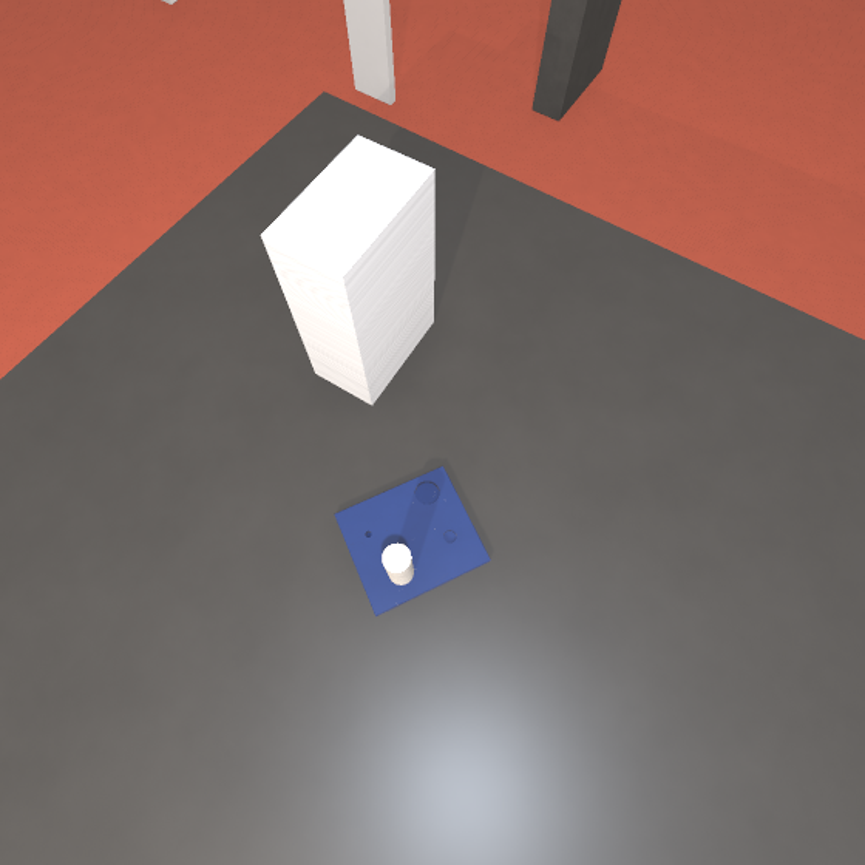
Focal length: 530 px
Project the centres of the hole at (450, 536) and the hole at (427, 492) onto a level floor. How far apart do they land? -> 1.7 inches
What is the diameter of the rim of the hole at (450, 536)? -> 0.4 inches
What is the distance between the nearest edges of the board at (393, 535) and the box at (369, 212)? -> 3.3 inches
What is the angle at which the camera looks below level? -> 66 degrees
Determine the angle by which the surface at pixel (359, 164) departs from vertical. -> 90 degrees
